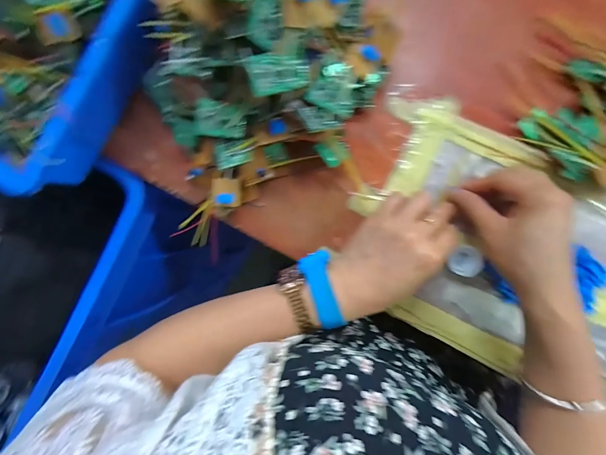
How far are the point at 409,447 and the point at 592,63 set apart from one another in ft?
1.280

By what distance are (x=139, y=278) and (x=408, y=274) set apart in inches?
15.64

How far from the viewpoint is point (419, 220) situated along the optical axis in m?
0.265

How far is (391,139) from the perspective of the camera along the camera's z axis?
33.2cm

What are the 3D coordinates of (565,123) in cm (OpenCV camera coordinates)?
(26.0, -10.2, 30.1)

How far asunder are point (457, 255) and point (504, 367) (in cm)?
11.4

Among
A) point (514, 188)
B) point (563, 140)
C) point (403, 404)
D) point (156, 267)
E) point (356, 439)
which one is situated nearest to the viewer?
point (356, 439)

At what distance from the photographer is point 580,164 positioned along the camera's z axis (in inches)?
11.20

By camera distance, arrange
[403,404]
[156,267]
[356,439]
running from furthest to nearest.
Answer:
1. [156,267]
2. [403,404]
3. [356,439]

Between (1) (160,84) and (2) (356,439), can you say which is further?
(1) (160,84)

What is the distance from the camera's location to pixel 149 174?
0.364m

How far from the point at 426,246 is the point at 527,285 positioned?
8.4 centimetres

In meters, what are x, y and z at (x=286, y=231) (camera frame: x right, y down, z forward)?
(-0.019, 0.005, 0.344)

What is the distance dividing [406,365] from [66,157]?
0.404m

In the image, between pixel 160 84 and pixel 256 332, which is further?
pixel 160 84

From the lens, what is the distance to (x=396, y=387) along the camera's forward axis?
203 mm

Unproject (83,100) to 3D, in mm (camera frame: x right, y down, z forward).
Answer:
(-217, -125, 301)

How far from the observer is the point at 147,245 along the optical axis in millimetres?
439

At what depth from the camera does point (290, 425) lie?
0.545 feet

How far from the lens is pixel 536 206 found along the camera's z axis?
241 millimetres

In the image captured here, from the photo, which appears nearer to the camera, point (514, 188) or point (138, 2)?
point (514, 188)

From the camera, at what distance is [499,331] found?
0.313m

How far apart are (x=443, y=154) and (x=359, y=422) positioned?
0.883 feet
